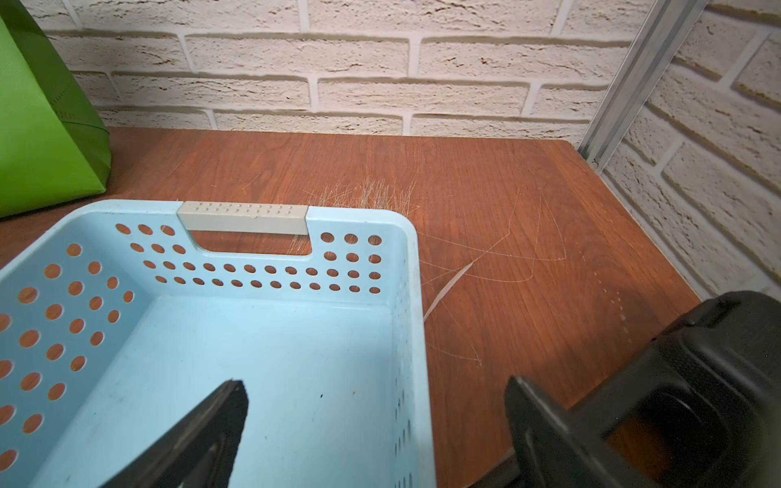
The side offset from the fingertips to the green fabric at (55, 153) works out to 316 mm to the left.
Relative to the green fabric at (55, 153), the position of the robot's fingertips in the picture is lower.
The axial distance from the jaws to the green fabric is 208 mm.
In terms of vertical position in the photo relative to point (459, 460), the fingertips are further up.
